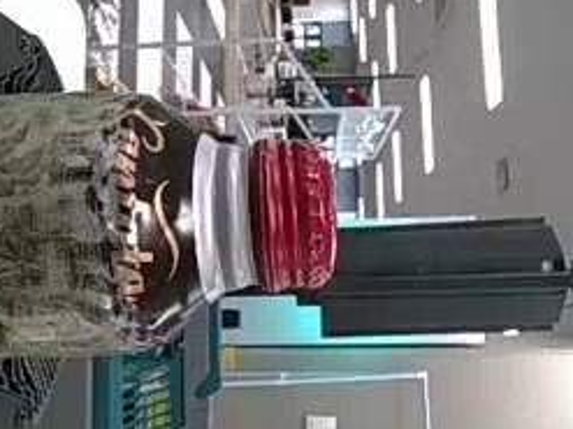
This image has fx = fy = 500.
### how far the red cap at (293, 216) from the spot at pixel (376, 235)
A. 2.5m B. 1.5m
B

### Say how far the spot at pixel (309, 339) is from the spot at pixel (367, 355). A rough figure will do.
0.3m

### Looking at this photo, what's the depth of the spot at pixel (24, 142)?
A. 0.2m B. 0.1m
B

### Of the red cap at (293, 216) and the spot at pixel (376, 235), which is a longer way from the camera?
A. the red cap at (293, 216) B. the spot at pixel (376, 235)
B

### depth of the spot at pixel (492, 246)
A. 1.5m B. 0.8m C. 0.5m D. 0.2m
A

